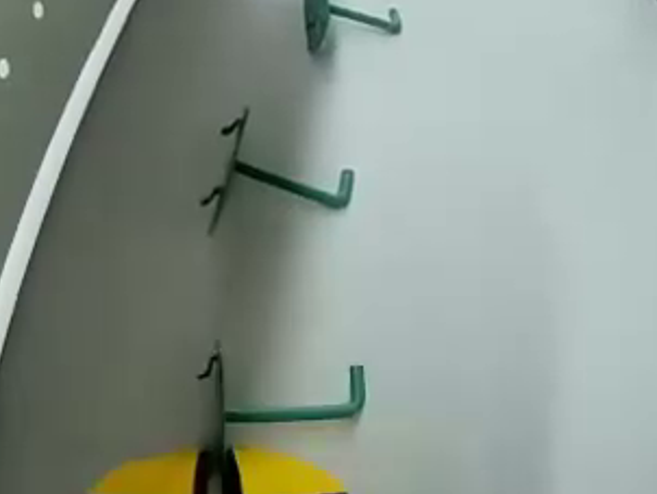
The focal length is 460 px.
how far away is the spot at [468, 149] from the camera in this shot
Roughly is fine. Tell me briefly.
The distance between the lens and the spot at [468, 149] is 17 centimetres.
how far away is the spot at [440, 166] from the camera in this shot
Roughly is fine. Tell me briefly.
The distance between the lens and the spot at [440, 166] is 16 centimetres.
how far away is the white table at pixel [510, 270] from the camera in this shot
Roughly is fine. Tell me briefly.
The distance between the lens and the white table at pixel [510, 270] is 15 centimetres.
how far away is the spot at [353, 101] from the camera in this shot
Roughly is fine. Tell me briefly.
The distance between the lens and the spot at [353, 101] is 17 centimetres.
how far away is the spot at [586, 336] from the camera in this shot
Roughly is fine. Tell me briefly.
The distance between the lens and the spot at [586, 336] is 15 centimetres.
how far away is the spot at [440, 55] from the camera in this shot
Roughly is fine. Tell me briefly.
The distance between the lens and the spot at [440, 55] is 18 centimetres.
